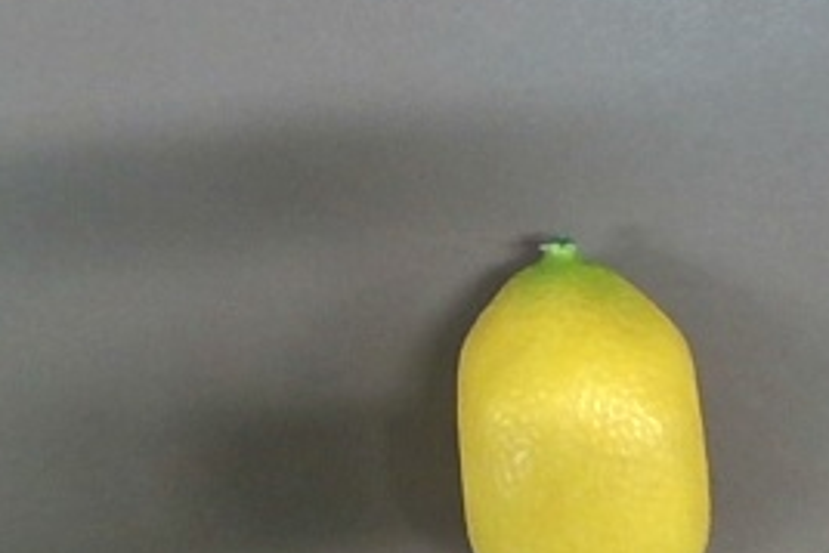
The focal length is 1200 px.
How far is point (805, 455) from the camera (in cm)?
31.5
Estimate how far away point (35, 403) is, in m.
0.32
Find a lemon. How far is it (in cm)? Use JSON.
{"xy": [579, 390], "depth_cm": 25.4}
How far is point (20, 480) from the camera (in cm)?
31.7
